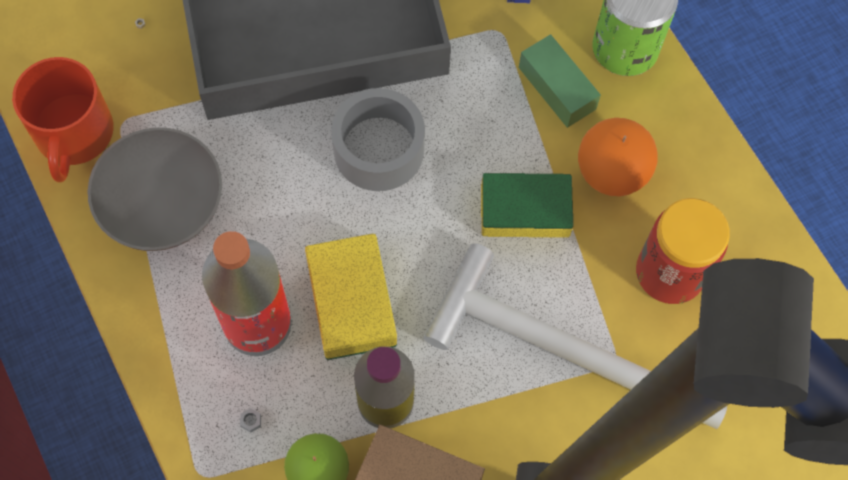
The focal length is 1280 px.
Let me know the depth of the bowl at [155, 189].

1.34 m or so.

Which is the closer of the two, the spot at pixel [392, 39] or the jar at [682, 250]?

Should be the jar at [682, 250].

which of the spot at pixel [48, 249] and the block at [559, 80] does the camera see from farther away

Farther: the spot at pixel [48, 249]

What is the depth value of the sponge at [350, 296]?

Close to 1.26 m.

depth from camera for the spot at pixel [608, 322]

The spot at pixel [608, 322] sits about 1.30 m away.

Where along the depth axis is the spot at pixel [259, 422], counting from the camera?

That's 1.24 m.

